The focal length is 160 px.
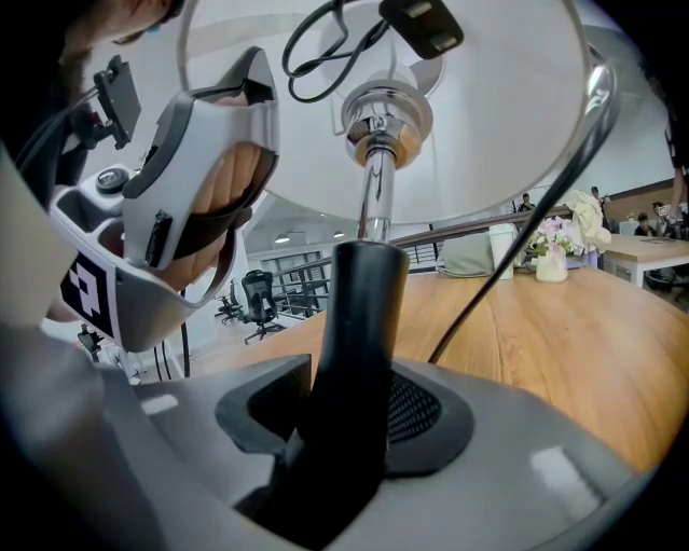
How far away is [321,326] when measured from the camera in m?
0.48

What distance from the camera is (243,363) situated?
336 millimetres

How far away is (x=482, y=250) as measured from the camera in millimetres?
511

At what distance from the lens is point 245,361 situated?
0.34 m
